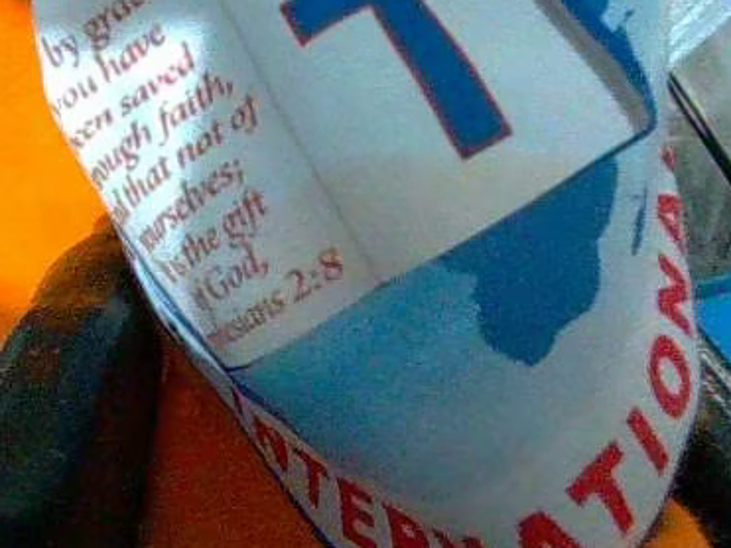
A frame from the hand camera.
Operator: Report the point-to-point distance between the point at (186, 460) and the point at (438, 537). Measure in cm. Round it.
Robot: 3 cm
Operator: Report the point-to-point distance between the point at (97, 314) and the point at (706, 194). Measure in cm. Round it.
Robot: 110 cm
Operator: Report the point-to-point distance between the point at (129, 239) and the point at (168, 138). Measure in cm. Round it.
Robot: 1 cm
